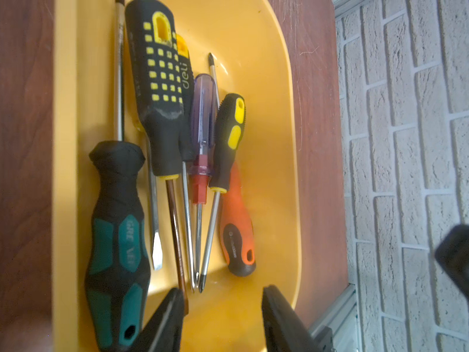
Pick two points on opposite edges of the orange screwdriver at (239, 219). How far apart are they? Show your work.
True size: about 2.7 cm
Endpoints: (220, 221), (250, 218)
Size in the image = sqrt((250 - 220)^2 + (221 - 218)^2) = 30 px
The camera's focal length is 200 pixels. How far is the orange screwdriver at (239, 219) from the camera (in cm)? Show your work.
Depth = focal length * true size / size in the image = 200 * 2.7 / 30 = 18.0 cm
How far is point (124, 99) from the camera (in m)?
0.132
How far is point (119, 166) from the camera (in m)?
0.102
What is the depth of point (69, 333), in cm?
6.6
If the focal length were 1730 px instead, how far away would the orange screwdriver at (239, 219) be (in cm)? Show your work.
Depth = focal length * true size / size in the image = 1730 * 2.7 / 30 = 155.7 cm
